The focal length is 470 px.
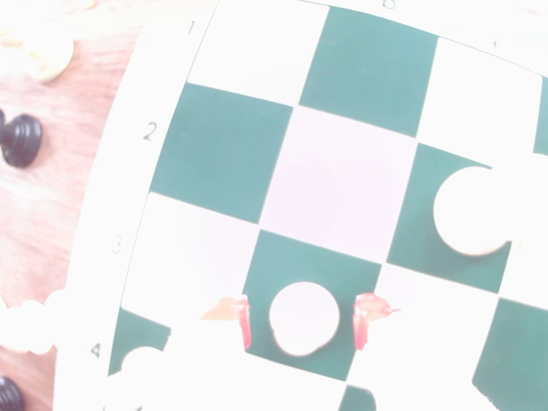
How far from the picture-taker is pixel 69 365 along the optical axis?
0.14m

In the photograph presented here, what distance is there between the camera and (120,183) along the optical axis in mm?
147

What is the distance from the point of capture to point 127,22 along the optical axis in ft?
0.51

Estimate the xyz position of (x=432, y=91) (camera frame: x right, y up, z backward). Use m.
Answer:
(0.049, 0.036, -0.136)

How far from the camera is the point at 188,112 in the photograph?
146mm

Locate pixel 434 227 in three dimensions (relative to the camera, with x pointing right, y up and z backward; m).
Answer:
(0.047, -0.006, -0.132)

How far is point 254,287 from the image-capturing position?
0.14 metres

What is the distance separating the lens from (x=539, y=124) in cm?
13.0

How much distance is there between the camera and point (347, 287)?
5.27 inches

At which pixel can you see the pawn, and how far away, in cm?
[304,317], 12.7 cm

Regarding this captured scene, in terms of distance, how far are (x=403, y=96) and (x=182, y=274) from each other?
0.09m

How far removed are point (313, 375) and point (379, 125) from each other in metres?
0.08

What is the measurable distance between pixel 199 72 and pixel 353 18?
2.10 inches

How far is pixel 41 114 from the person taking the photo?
0.16m

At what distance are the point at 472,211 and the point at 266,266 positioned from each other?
0.204ft
